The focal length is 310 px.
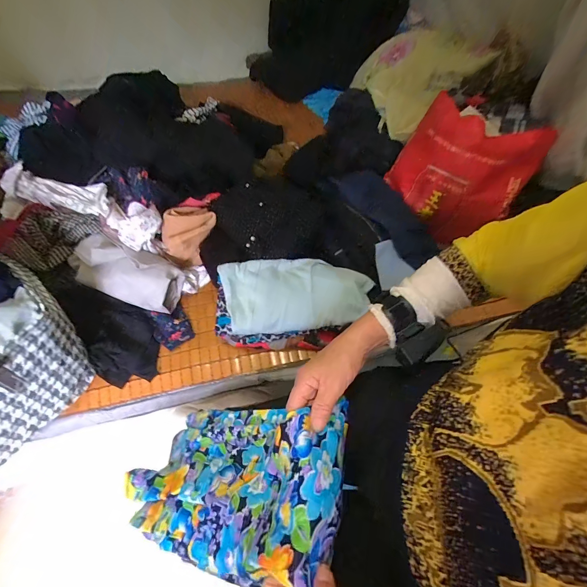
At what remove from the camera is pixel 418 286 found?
420mm

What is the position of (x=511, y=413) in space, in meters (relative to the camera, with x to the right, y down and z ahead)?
(0.163, 0.090, 0.236)

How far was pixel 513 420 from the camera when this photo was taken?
234mm

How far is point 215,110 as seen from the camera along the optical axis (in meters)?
1.034

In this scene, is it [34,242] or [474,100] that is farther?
[474,100]

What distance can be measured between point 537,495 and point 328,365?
0.740ft

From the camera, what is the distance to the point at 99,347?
612 mm

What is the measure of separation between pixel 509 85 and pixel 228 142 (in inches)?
34.54

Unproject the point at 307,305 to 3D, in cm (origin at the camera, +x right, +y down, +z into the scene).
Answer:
(2.5, 2.2, 59.6)

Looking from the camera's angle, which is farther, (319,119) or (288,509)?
(319,119)

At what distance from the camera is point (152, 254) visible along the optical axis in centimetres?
65.1

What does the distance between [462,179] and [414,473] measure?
0.585 m

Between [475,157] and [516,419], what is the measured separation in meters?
0.566

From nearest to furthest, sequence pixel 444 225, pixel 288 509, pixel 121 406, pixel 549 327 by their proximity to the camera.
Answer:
1. pixel 549 327
2. pixel 288 509
3. pixel 121 406
4. pixel 444 225

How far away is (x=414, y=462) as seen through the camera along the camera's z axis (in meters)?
0.339

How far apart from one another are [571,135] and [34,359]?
106.6 cm

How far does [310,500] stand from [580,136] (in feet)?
2.778

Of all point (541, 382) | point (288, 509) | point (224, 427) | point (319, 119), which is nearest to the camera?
point (541, 382)

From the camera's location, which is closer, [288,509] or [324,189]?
[288,509]

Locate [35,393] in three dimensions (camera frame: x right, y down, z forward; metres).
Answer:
(-0.409, 0.159, 0.498)

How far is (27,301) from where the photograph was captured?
0.471 meters

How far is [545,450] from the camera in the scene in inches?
8.28

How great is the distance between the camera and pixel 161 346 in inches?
25.22
